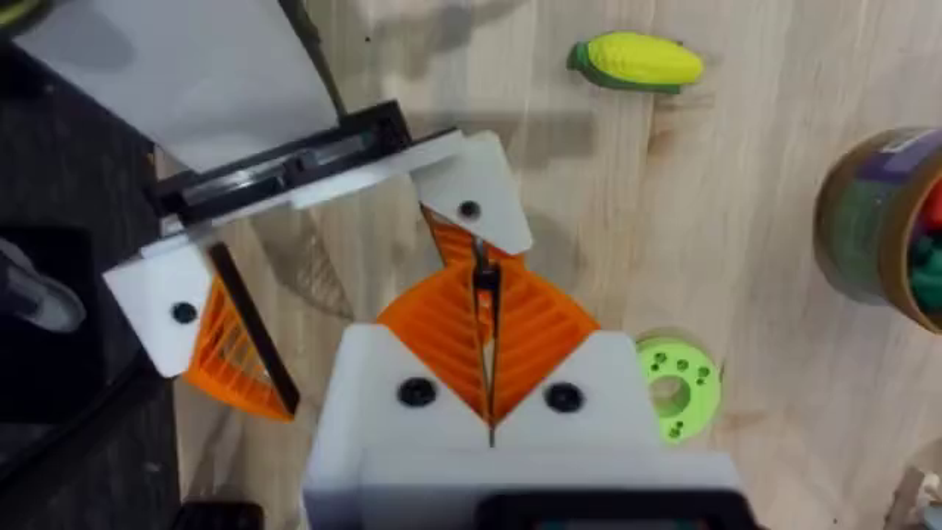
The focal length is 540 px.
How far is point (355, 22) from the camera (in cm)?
37.3
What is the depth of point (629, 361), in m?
0.152
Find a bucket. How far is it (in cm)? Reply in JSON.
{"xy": [880, 181], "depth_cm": 35.7}
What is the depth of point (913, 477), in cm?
47.6
